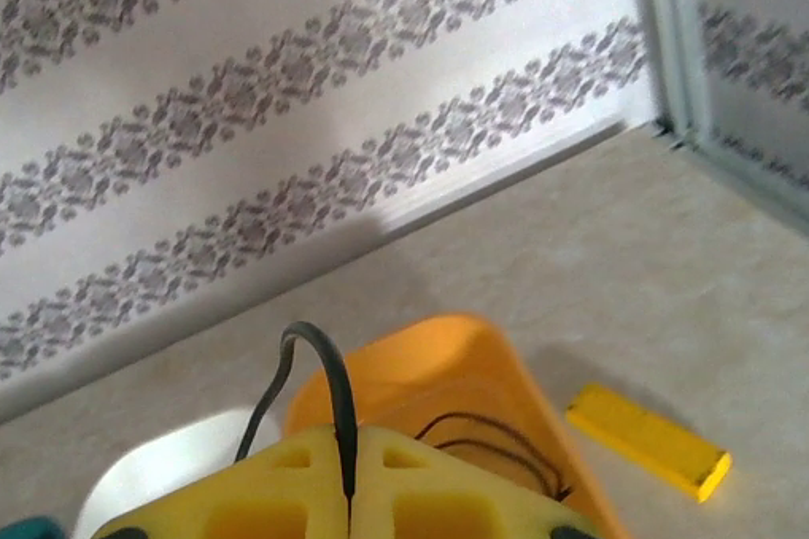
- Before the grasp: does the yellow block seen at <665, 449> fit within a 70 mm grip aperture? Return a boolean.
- true
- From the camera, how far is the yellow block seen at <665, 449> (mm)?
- ~362 mm
